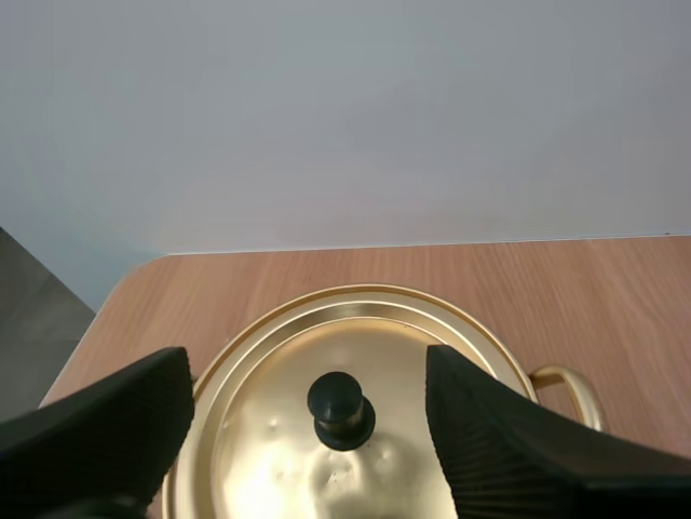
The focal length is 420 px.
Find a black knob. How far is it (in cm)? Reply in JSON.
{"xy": [339, 408], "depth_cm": 16.9}
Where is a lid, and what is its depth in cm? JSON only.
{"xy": [265, 454], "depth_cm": 18.9}
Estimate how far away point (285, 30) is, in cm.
24.4
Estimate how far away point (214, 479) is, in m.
0.188
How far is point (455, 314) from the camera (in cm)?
22.3
